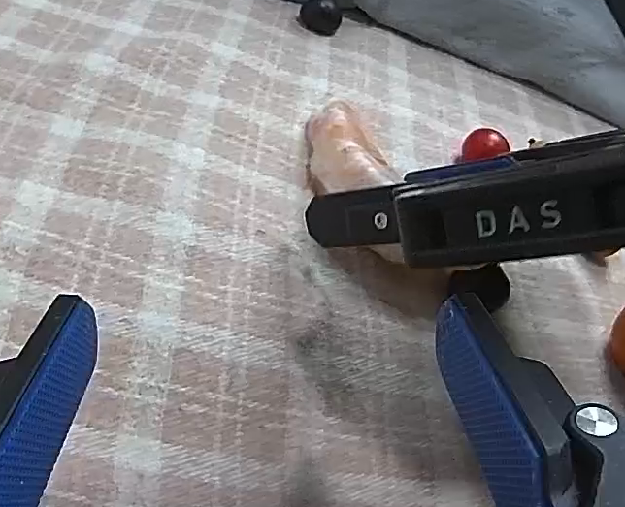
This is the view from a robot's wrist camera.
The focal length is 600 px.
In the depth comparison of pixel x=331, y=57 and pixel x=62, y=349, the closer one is pixel x=62, y=349.
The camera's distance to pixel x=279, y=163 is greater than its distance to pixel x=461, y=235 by 99 mm.
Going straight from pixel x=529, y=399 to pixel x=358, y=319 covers 123 mm.
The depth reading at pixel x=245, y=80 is 266 mm.
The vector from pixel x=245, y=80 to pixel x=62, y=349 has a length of 193 mm.
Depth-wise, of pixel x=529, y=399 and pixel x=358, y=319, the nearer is pixel x=529, y=399.
